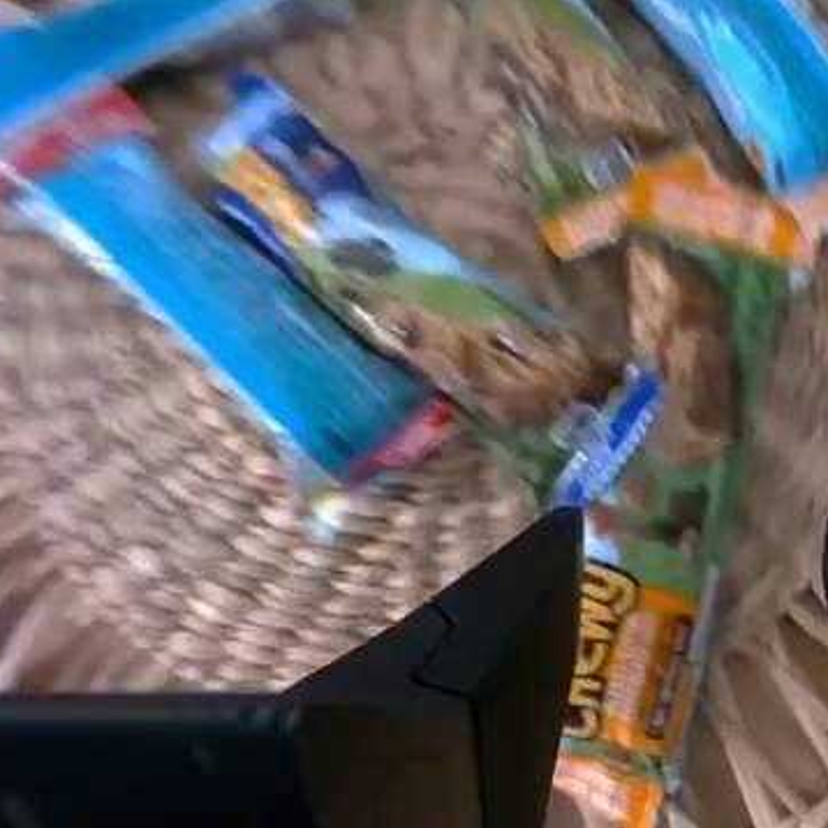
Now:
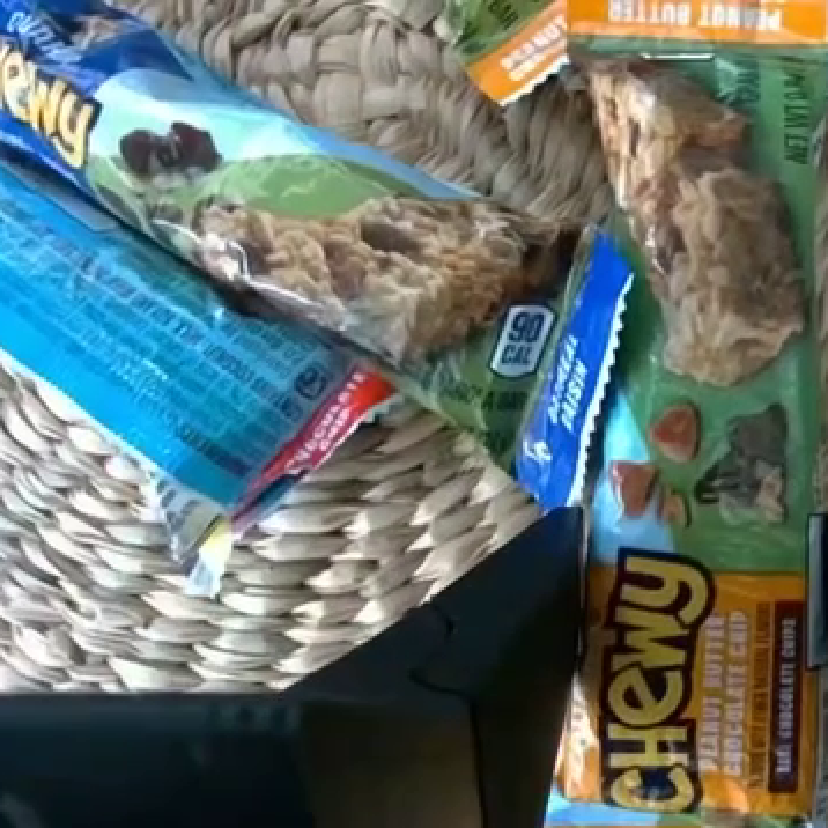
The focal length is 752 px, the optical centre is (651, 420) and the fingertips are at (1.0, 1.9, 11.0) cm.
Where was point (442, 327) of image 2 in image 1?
[528, 409]
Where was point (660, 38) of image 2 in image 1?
[684, 235]
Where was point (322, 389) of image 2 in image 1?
[411, 411]
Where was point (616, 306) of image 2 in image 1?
[642, 416]
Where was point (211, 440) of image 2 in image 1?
[336, 434]
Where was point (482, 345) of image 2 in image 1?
[552, 426]
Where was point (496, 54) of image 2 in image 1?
[562, 219]
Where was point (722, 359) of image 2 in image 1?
[676, 451]
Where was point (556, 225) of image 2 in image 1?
[617, 360]
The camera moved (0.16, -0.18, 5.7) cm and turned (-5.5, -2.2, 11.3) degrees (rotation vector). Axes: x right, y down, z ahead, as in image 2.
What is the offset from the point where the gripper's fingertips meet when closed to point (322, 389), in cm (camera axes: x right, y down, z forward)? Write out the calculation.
Same point in image 1: (411, 411)
Lens distortion: small
With the camera's turn undone = (411, 411) rotated by (5.5, 2.2, -11.3) degrees = (437, 384)
Shift in x = 437 - 322 = 115 px
Pixels from centre = 437 - 651 = -214 px
Depth = (focal length · move right - pixels from centre · move ahead) / shift = (752 · 0.16 - (-214) · 5.7) / 115 = (120.32 - (-1219.8)) / 115 = 1340.12 / 115 = 11.7 cm
Right of the camera = (x - centre x) · depth / focal length = (322 - 651) · 11.7 / 752 = -5.1 cm
Down from the camera = (y - centre y) · depth / focal length = (389 - 420) · 11.7 / 752 = -0.5 cm
From the fingertips = (right, down, depth) - fingertips = (-5.1, -0.5, 11.7) - (1.0, 1.9, 11.0) = (-6.1, -2.4, 0.7) cm
Between the fingers? no
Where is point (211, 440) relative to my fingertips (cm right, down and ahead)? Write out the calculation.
Same point in image 1: (336, 434)
Lens distortion: small
With the camera's turn undone = (336, 434) rotated by (5.5, 2.2, -11.3) degrees = (371, 420)
Shift in x = 371 - 211 = 160 px
Pixels from centre = 371 - 651 = -280 px
Depth = (focal length · move right - pixels from centre · move ahead) / shift = (752 · 0.16 - (-280) · 5.7) / 160 = (120.32 - (-1596)) / 160 = 1716.32 / 160 = 10.7 cm
Right of the camera = (x - centre x) · depth / focal length = (211 - 651) · 10.7 / 752 = -6.3 cm
Down from the camera = (y - centre y) · depth / focal length = (440 - 420) · 10.7 / 752 = 0.3 cm
From the fingertips = (right, down, depth) - fingertips = (-6.3, 0.3, 10.7) - (1.0, 1.9, 11.0) = (-7.3, -1.6, -0.3) cm
Between the fingers? no
